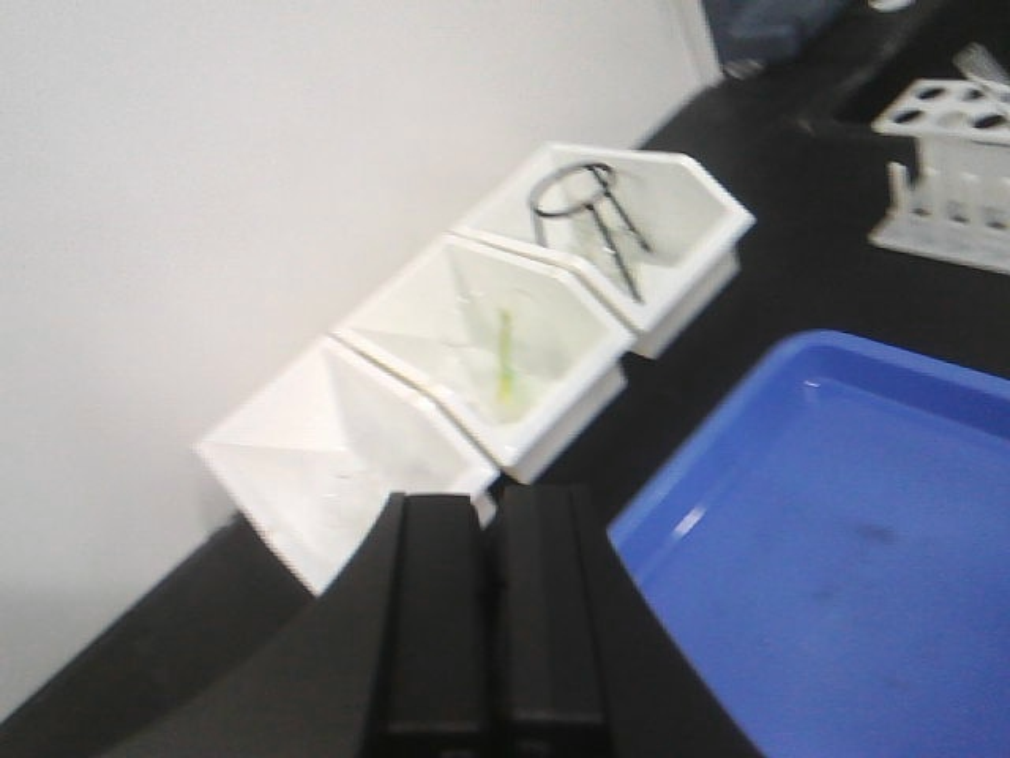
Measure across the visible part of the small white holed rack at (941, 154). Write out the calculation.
Actual size ≈ 14.3 cm
Edges: (939, 258), (944, 79)
Size in the image = √((944 − 939)² + (258 − 79)²) = 179 px
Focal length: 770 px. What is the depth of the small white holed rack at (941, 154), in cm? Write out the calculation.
Distance = focal length × actual size ÷ size in the image = 770 × 14.3 ÷ 179 = 61.5 cm
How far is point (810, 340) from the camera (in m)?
0.576
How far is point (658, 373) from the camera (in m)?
0.663
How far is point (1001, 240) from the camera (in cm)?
58.8
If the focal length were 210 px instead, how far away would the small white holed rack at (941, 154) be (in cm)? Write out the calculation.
Distance = focal length × actual size ÷ size in the image = 210 × 14.3 ÷ 179 = 16.8 cm
